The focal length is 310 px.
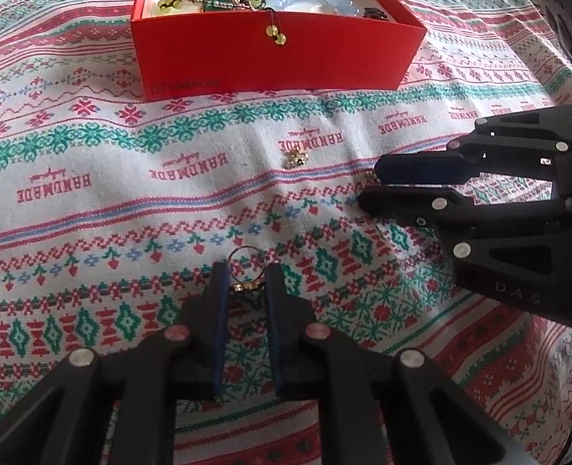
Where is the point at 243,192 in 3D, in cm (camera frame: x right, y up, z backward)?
(-2.0, 1.9, -14.4)

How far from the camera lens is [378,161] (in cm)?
16.2

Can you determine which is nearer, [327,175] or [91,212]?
[91,212]

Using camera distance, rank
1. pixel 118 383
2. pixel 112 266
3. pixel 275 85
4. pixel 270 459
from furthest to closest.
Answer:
pixel 275 85, pixel 112 266, pixel 270 459, pixel 118 383

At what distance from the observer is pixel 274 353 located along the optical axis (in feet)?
0.264

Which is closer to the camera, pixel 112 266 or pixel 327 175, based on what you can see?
pixel 112 266

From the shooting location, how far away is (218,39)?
0.436 ft

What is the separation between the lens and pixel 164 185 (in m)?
0.135

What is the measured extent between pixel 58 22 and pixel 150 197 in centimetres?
19.0

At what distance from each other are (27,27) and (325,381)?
0.310 m

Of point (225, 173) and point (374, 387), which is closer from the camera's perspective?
point (374, 387)

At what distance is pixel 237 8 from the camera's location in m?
0.136

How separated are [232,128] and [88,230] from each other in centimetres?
8.9

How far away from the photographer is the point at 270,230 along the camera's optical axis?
0.458 feet

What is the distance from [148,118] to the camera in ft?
0.502

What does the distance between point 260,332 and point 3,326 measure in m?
0.114

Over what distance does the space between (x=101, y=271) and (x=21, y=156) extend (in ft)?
0.244

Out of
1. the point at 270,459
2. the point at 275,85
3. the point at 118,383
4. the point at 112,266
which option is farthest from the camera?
the point at 275,85

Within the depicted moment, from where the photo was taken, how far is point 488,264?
92 millimetres

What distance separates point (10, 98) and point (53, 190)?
0.085 metres

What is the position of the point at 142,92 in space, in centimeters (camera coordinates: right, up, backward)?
(-8.6, 8.5, -16.0)

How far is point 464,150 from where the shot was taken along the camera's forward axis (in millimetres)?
136

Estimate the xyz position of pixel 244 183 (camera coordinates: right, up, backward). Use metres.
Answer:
(-0.020, 0.023, -0.146)
